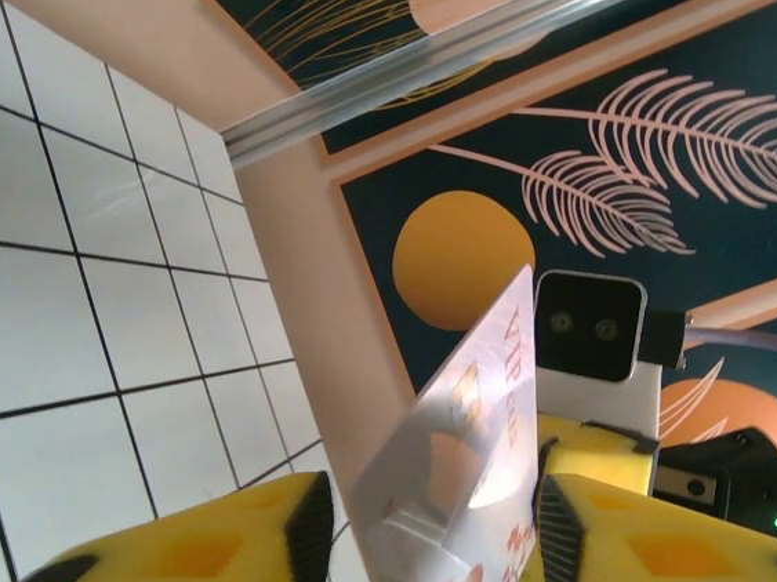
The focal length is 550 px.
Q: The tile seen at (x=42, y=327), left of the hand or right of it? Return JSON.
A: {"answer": "left"}
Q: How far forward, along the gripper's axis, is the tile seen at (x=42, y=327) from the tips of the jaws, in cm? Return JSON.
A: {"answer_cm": 21.2}
